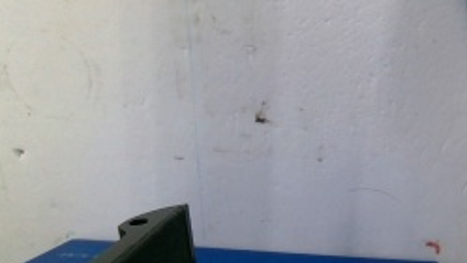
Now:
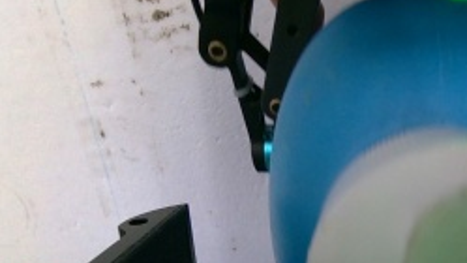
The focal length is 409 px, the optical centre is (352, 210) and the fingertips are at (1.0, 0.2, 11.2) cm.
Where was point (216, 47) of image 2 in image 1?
out of view
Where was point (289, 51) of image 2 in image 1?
out of view
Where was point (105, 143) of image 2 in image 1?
[195, 7]
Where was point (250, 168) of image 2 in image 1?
[358, 61]
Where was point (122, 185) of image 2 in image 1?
[206, 61]
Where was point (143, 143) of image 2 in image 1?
[239, 13]
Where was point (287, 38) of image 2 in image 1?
out of view
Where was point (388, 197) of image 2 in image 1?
out of view
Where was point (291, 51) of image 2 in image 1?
out of view
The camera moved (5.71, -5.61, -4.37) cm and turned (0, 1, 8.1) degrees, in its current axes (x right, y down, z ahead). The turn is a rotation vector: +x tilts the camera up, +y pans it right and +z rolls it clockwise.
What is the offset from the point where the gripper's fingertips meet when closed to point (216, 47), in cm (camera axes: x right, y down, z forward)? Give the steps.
Match in image 1: out of view, so can't triangulate
Estimated depth ≈ 13.8 cm
Right of the camera = (x - centre x) × depth / focal length = (216 - 352) × 13.8 / 409 = -4.6 cm
Down from the camera = (y - centre y) × depth / focal length = (47 - 210) × 13.8 / 409 = -5.5 cm
Offset = (right, down, depth) - fingertips = (-4.6, -5.5, 13.8) - (1.0, 0.2, 11.2) = (-5.6, -5.7, 2.6) cm
Would closing now pinch that exact spot? no
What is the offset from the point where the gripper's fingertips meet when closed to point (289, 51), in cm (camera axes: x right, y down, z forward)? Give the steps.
Match in image 1: out of view, so can't triangulate
Estimated depth ≈ 13.0 cm
Right of the camera = (x - centre x) × depth / focal length = (289 - 352) × 13.0 / 409 = -2.0 cm
Down from the camera = (y - centre y) × depth / focal length = (51 - 210) × 13.0 / 409 = -5.1 cm
Offset = (right, down, depth) - fingertips = (-2.0, -5.1, 13.0) - (1.0, 0.2, 11.2) = (-3.0, -5.3, 1.8) cm
Would closing now pinch that exact spot? no
